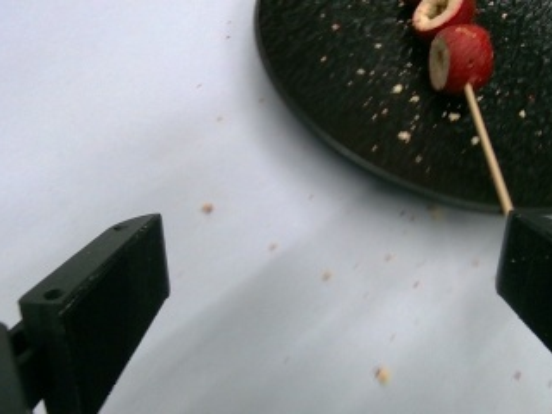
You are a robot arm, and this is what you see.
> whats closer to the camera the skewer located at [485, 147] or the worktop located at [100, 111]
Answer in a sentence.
In the depth comparison of the skewer located at [485, 147] and the worktop located at [100, 111], the closer one is the skewer.
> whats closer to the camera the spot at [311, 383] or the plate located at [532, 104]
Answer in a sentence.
In the depth comparison of the spot at [311, 383] and the plate located at [532, 104], the closer one is the spot at [311, 383].
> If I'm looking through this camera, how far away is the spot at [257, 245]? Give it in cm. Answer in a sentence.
The spot at [257, 245] appears at a camera distance of 15 cm.
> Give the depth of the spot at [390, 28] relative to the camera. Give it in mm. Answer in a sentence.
In camera coordinates, the spot at [390, 28] has a depth of 200 mm.
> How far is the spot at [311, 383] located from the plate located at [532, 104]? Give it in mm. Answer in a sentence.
The segment joining the spot at [311, 383] and the plate located at [532, 104] has a length of 168 mm.
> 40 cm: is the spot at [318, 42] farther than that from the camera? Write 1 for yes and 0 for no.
0
